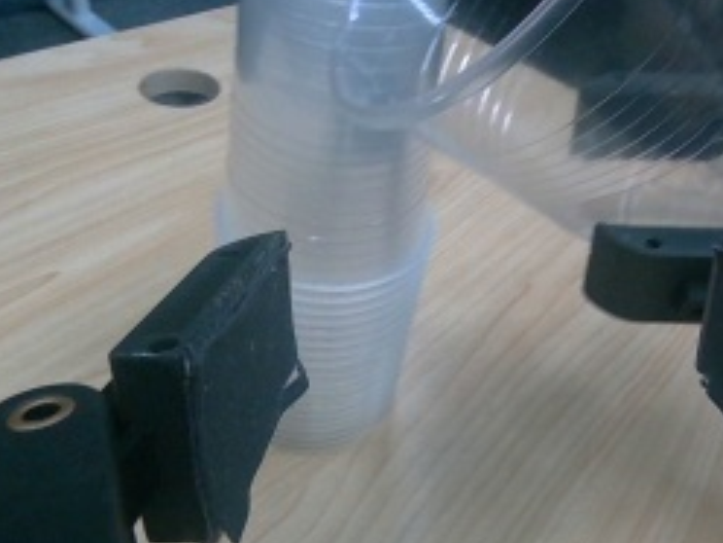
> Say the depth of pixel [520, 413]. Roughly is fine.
27 centimetres
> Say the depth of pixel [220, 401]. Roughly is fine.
8 centimetres
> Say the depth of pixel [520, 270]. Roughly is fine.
33 centimetres
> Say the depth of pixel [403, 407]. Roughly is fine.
27 centimetres
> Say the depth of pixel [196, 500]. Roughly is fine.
8 centimetres
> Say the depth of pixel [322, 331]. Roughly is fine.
20 centimetres
